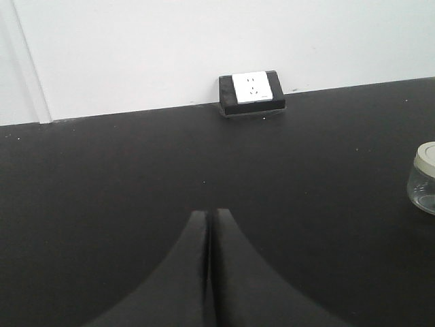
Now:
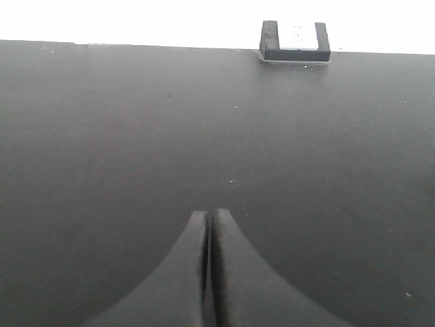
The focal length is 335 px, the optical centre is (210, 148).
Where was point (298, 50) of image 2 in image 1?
[255, 102]
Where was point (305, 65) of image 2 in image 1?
[263, 116]
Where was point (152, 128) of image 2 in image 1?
[126, 223]
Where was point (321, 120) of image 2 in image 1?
[284, 185]
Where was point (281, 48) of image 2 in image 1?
[239, 102]
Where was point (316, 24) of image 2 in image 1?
[267, 73]
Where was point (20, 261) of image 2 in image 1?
out of view
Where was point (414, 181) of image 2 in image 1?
[371, 246]
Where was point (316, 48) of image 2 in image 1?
[271, 98]
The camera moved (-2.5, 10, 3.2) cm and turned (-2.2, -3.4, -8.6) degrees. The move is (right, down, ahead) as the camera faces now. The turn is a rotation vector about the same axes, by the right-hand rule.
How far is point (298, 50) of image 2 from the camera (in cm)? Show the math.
Same point in image 1: (255, 102)
Lens distortion: small
Corrected for the turn = (255, 102) rotated by (2.2, 3.4, 8.6) degrees = (283, 97)
Disparity in y = 97 - 50 = 47 px
Pixels from centre = 97 - 148 = -51 px
Depth = (focal length * move down - pixels from centre * move ahead) / disparity = (335 * 10 - (-51) * 3.2) / 47 = (3350 - (-163.2)) / 47 = 3513.2 / 47 = 74.7 cm
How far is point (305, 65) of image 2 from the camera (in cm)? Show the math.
Same point in image 1: (263, 116)
Lens distortion: small
Corrected for the turn = (263, 116) rotated by (2.2, 3.4, 8.6) degrees = (289, 112)
Disparity in y = 112 - 65 = 47 px
Pixels from centre = 112 - 148 = -36 px
Depth = (focal length * move down - pixels from centre * move ahead) / disparity = (335 * 10 - (-36) * 3.2) / 47 = (3350 - (-115.2)) / 47 = 3465.2 / 47 = 73.7 cm
